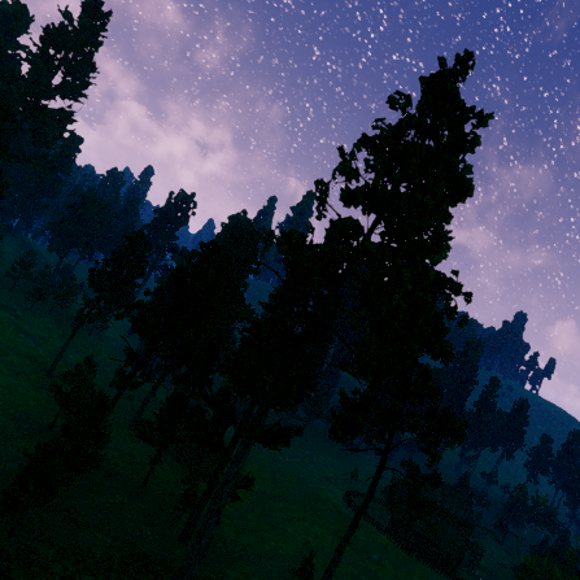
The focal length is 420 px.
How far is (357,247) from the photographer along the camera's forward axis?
1002 inches

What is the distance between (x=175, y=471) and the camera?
5556 centimetres

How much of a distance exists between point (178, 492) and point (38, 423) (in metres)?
17.4

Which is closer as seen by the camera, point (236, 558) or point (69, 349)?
point (236, 558)

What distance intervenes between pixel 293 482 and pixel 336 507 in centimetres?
1051

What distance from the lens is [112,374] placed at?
261 ft

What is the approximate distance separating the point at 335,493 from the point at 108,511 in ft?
153

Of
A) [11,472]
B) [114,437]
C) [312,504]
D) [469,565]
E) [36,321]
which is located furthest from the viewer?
[36,321]

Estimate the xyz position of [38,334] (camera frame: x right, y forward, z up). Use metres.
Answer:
(-41.97, 75.82, -7.67)

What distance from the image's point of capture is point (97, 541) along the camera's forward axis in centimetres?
3097

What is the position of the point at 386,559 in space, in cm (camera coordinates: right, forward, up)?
(1330, 5411, -3670)

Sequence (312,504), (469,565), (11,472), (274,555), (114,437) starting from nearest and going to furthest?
1. (11,472)
2. (274,555)
3. (114,437)
4. (312,504)
5. (469,565)

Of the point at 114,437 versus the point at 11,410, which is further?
the point at 114,437

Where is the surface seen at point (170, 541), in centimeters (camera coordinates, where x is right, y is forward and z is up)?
(-996, 3643, -2167)

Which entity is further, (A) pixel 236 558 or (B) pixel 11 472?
(A) pixel 236 558

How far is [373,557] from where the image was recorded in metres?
53.5

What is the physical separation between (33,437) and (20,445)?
3.05 m

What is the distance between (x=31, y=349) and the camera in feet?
223

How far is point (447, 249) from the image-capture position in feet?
85.4

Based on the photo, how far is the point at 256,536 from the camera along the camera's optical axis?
46054mm

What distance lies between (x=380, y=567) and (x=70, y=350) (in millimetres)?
62324

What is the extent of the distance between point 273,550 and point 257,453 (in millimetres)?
33906

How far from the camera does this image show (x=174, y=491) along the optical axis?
162 ft
